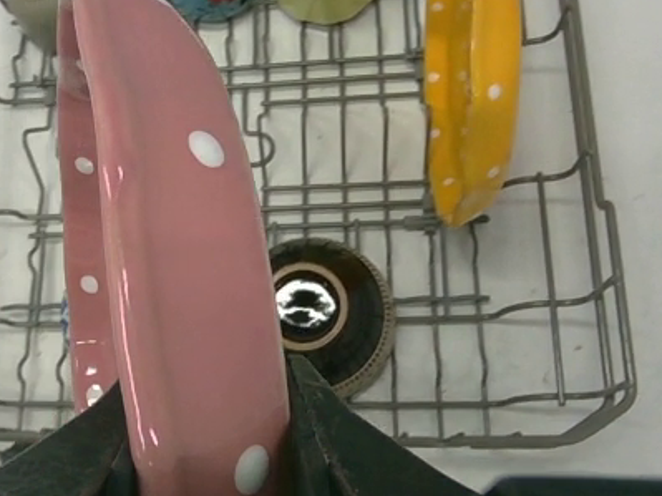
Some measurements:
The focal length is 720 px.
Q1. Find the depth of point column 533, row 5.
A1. Roughly 56.8 centimeters.

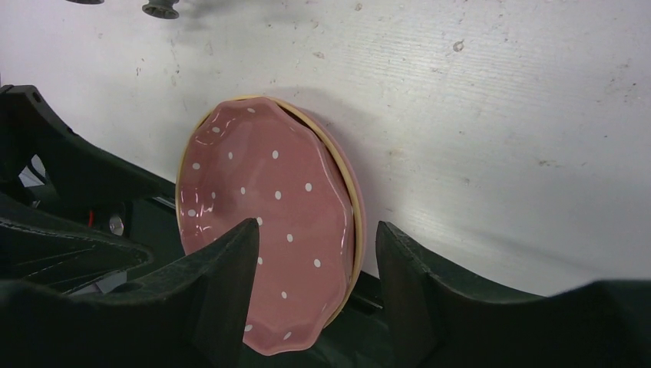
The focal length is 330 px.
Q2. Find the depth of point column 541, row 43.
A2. Roughly 19.0 centimeters.

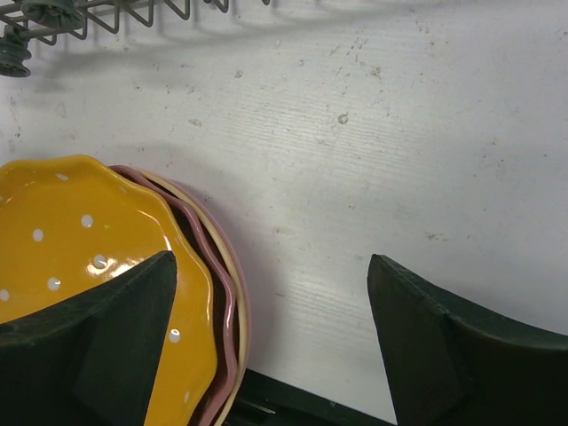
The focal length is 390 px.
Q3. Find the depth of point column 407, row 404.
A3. Roughly 10.5 centimeters.

